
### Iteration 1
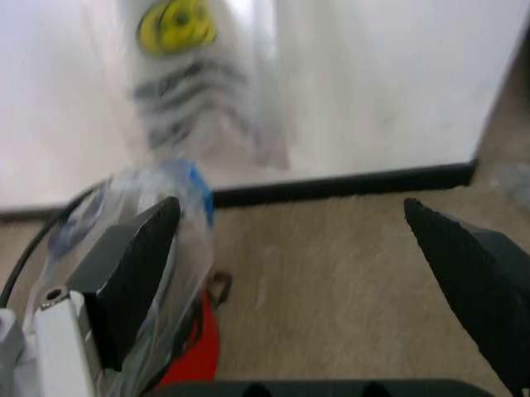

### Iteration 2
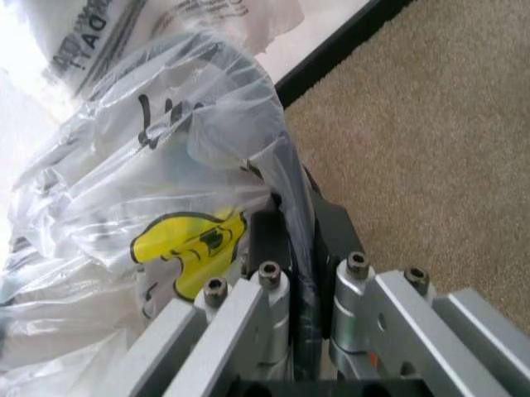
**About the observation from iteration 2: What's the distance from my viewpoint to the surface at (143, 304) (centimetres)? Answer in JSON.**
{"result_cm": 15.1}

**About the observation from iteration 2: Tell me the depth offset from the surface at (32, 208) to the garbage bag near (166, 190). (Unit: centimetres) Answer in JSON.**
{"result_cm": -2.7}

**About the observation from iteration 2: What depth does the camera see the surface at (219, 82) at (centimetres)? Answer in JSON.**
{"result_cm": 11.7}

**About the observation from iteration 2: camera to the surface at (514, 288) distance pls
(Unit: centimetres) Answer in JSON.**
{"result_cm": 29.2}

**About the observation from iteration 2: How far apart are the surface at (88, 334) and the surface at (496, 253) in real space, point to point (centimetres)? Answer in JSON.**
{"result_cm": 40.5}

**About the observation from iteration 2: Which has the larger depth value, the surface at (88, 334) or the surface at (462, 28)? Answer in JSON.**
{"result": "surface at (462, 28)"}

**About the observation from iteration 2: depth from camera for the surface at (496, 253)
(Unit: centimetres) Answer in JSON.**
{"result_cm": 30.8}

